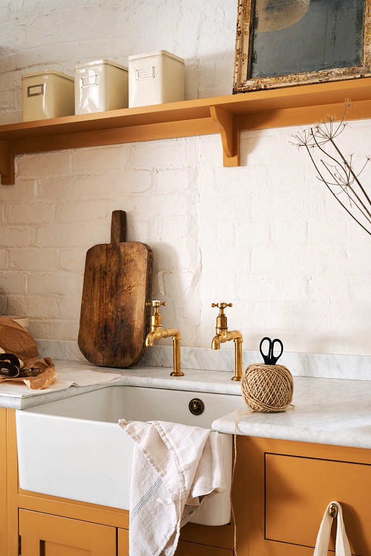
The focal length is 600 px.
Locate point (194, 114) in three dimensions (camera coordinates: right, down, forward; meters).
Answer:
(0.03, -0.53, 1.94)

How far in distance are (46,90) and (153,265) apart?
2.38 ft

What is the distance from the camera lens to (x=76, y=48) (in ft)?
7.34

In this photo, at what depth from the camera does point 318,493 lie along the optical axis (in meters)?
1.24

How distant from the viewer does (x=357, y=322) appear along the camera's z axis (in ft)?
5.88

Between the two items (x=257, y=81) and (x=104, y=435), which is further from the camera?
(x=257, y=81)

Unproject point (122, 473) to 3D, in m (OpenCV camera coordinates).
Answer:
(-0.14, 0.44, 1.34)

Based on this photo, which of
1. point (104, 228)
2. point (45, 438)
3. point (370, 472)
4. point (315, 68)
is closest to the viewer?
point (370, 472)

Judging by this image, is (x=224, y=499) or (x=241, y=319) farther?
(x=241, y=319)

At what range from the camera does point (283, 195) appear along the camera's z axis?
1893mm

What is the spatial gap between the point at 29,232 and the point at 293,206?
1047mm

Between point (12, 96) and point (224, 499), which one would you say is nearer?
point (224, 499)

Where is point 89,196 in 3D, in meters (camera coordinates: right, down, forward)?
(-0.35, -0.30, 2.21)

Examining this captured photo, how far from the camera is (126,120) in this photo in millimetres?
2021

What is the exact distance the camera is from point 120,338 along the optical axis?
6.73ft

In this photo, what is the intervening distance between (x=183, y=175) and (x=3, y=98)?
878mm

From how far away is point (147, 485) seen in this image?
128 cm

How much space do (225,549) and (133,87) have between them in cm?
140

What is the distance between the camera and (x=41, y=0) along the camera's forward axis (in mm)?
2303

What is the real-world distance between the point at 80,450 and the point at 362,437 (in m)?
0.64

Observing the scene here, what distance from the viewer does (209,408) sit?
1.74 metres

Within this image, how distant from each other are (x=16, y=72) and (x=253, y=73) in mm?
1046

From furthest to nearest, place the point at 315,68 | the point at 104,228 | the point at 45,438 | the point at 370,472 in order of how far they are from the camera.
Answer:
the point at 104,228 > the point at 315,68 > the point at 45,438 > the point at 370,472
